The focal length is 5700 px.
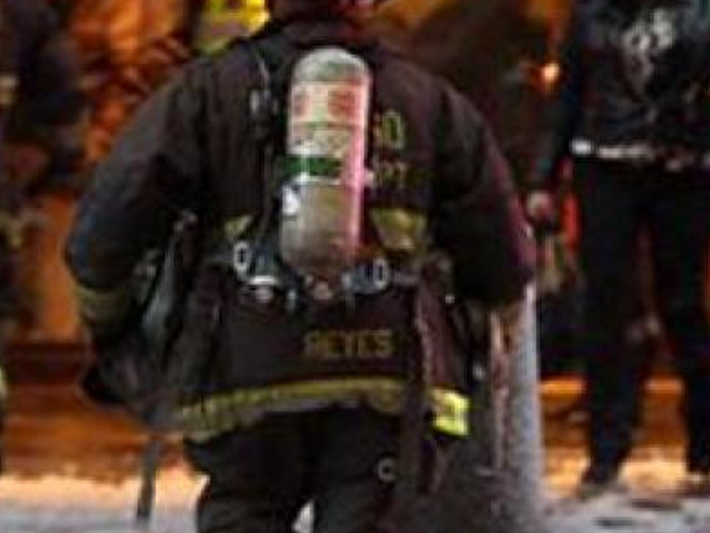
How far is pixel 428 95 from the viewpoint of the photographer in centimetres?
1176

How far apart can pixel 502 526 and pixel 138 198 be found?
13.6ft

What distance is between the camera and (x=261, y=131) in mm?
11554

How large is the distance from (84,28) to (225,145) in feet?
31.0

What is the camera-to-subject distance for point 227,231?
11.6m

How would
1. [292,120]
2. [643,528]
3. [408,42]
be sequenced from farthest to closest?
[408,42] → [643,528] → [292,120]

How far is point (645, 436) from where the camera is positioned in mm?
20735

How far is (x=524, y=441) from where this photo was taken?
608 inches

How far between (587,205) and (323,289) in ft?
23.4

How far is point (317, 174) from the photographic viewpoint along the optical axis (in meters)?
11.3

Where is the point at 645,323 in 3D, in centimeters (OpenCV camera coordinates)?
(102, 20, 2011)

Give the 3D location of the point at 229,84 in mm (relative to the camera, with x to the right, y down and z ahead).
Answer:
(-257, -372, 11647)

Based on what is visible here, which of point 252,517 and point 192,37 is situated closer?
point 252,517

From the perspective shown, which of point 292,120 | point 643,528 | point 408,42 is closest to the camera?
point 292,120

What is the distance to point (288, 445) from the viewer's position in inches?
458

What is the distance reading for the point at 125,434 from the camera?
20484 mm

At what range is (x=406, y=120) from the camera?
11677mm

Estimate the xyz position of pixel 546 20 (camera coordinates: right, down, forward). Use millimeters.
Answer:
(717, -922, 21408)

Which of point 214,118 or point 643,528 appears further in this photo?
point 643,528

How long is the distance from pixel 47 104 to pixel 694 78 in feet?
8.55

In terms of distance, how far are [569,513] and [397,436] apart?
597cm

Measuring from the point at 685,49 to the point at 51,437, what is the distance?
327 cm
